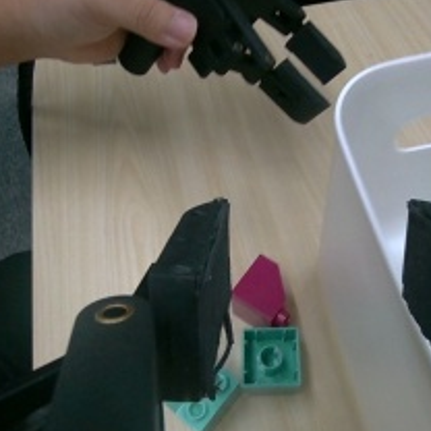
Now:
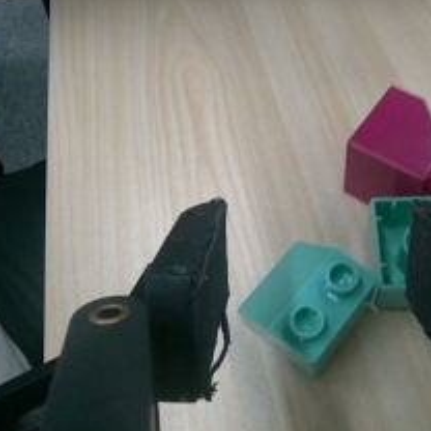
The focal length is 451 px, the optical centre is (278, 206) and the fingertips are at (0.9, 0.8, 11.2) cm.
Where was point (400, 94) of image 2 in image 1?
[265, 259]
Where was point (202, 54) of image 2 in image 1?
[145, 202]
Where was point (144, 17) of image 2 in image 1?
[103, 167]
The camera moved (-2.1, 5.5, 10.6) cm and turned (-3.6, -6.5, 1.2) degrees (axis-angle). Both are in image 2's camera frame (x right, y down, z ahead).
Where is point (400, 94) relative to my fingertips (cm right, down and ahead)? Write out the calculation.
Match in image 1: (265, 259)
Lens distortion: small
With the camera's turn undone = (265, 259) rotated by (3.6, 6.5, -1.2) degrees = (317, 230)
Disparity in y = 230 - 94 = 136 px
Pixels from centre = 230 - 206 = 24 px
Depth = (focal length × move down - pixels from centre × move ahead) / disparity = (451 × 5.5 - 24 × 10.6) / 136 = (2480.5 - 254.4) / 136 = 2226.1 / 136 = 16.4 cm
Right of the camera = (x - centre x) × depth / focal length = (400 - 278) × 16.4 / 451 = 4.4 cm
Down from the camera = (y - centre y) × depth / focal length = (94 - 206) × 16.4 / 451 = -4.1 cm
From the fingertips = (right, down, depth) - fingertips = (4.4, -4.1, 16.4) - (0.9, 0.8, 11.2) = (3.5, -4.9, 5.2) cm
Between the fingers? no
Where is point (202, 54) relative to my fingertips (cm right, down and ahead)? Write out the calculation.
Match in image 1: (145, 202)
Lens distortion: small
With the camera's turn undone = (145, 202) rotated by (3.6, 6.5, -1.2) degrees = (198, 176)
Disparity in y = 176 - 54 = 122 px
Pixels from centre = 176 - 206 = -30 px
Depth = (focal length × move down - pixels from centre × move ahead) / disparity = (451 × 5.5 - (-30) × 10.6) / 122 = (2480.5 - (-318)) / 122 = 2798.5 / 122 = 22.9 cm
Right of the camera = (x - centre x) × depth / focal length = (202 - 278) × 22.9 / 451 = -3.9 cm
Down from the camera = (y - centre y) × depth / focal length = (54 - 206) × 22.9 / 451 = -7.7 cm
From the fingertips = (right, down, depth) - fingertips = (-3.9, -7.7, 22.9) - (0.9, 0.8, 11.2) = (-4.8, -8.5, 11.7) cm
Between the fingers? no
